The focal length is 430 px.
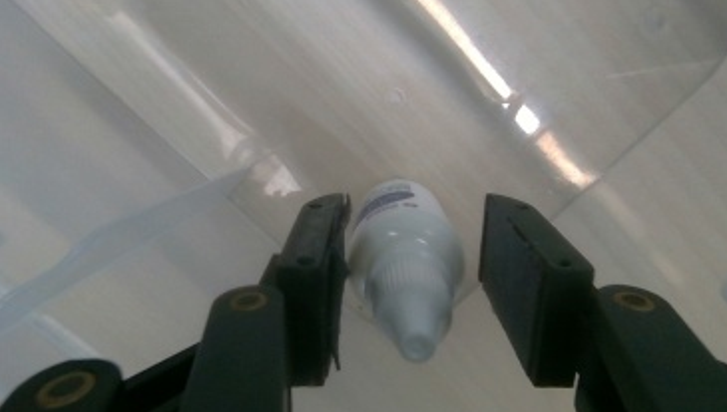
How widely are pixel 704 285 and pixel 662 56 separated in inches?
3.65

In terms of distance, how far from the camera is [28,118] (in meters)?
0.155

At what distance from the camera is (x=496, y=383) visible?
180 millimetres

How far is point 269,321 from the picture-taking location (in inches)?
2.53

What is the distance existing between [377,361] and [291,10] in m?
0.137

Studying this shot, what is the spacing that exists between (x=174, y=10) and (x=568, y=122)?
14.2 centimetres

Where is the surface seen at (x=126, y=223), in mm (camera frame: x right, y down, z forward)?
(-89, 7, 164)

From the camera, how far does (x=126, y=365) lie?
0.179m

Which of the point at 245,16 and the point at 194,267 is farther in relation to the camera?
the point at 194,267

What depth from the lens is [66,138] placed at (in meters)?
0.157

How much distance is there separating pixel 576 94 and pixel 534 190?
0.121 feet

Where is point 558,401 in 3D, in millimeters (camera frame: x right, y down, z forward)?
(83, 83, 182)

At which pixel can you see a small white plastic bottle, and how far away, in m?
(405, 259), 0.079 m

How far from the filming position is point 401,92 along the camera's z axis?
15.1 centimetres

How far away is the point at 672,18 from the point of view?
14.4 cm

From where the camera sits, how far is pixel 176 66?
5.90 inches
